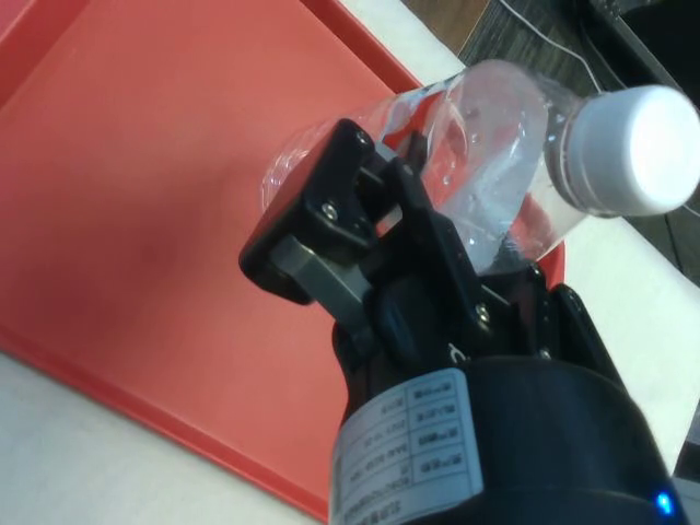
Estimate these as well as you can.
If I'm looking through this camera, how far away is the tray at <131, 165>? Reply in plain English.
Close to 34 cm.

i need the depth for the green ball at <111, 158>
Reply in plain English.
This photo doesn't show any green ball.

